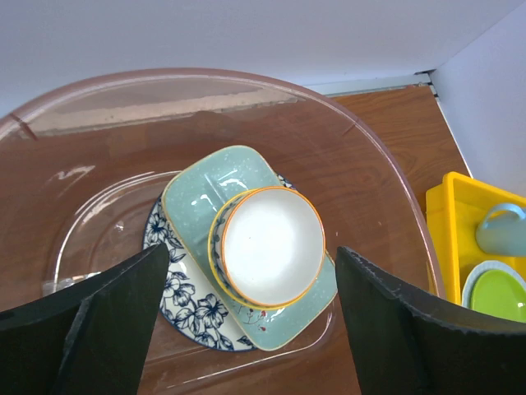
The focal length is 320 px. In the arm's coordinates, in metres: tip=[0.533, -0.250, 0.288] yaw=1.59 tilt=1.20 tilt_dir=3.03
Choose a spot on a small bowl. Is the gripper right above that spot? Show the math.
Small bowl: pixel (267, 236)
Where the gripper would land: (190, 287)
Offset right in the image ≈ 0.057 m
Offset up in the image ≈ 0.041 m
Image right, in the arm's axes = (cos(yaw), sin(yaw)) = (cos(1.59), sin(1.59)) = (-0.019, 1.000)
Image up, in the arm's axes = (-sin(yaw), cos(yaw)) = (-1.000, -0.019)
Move = offset right * image right + offset up * image up = 0.057 * (-0.019, 1.000) + 0.041 * (-1.000, -0.019) = (-0.042, 0.056) m
New position = tip + move = (0.533, -0.250) + (-0.042, 0.056) = (0.491, -0.194) m
Distance to move = sqrt((-0.042)^2 + 0.056^2) = 0.070 m
Lined up (within 0.02 m)? 0.070 >= 0.02, so no
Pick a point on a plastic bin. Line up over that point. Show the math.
Plastic bin: pixel (454, 234)
Where the gripper would land: (190, 287)
Offset right in the image ≈ 0.386 m
Offset up in the image ≈ 0.086 m
Image right, in the arm's axes = (cos(yaw), sin(yaw)) = (cos(1.59), sin(1.59)) = (-0.019, 1.000)
Image up, in the arm's axes = (-sin(yaw), cos(yaw)) = (-1.000, -0.019)
Move = offset right * image right + offset up * image up = 0.386 * (-0.019, 1.000) + 0.086 * (-1.000, -0.019) = (-0.093, 0.384) m
New position = tip + move = (0.533, -0.250) + (-0.093, 0.384) = (0.440, 0.134) m
Distance to move = sqrt((-0.093)^2 + 0.384^2) = 0.395 m
Lined up to begin with (within 0.02 m)? 0.395 >= 0.02, so no
